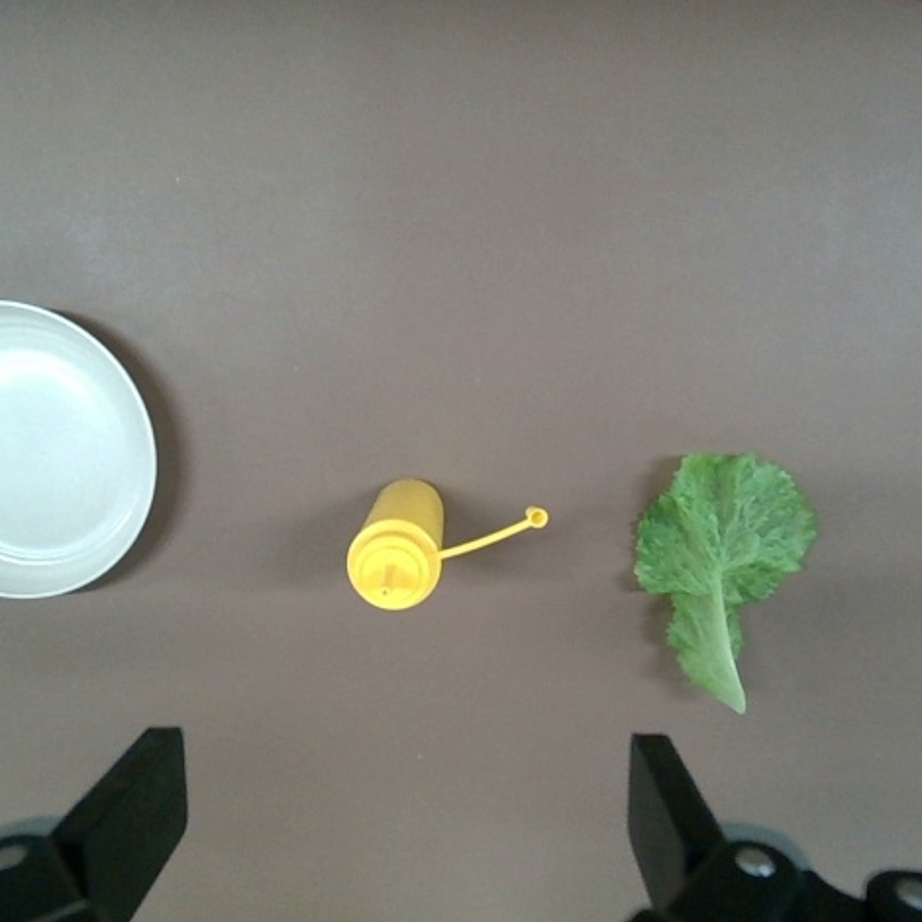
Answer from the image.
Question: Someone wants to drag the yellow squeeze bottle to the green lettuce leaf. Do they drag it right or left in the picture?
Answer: Right

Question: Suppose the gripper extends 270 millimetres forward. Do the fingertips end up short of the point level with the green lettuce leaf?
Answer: Yes

